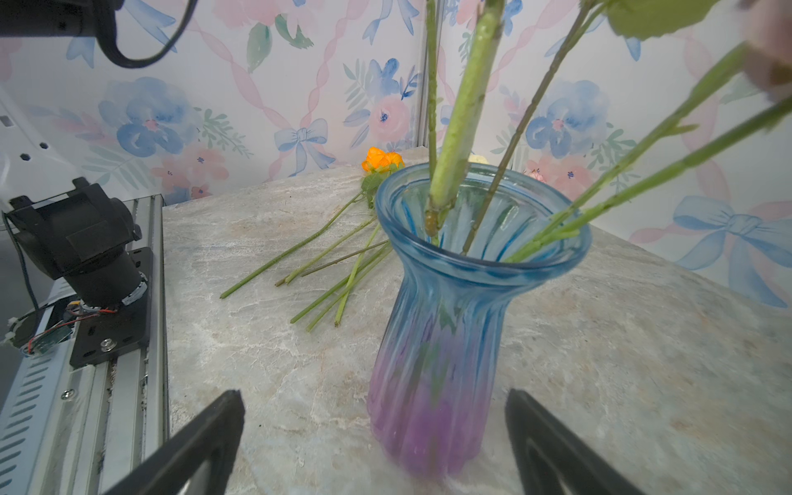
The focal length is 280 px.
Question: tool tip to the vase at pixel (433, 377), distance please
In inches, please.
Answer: 3.9

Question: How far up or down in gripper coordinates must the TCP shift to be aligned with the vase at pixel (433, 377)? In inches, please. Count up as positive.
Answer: -2.5

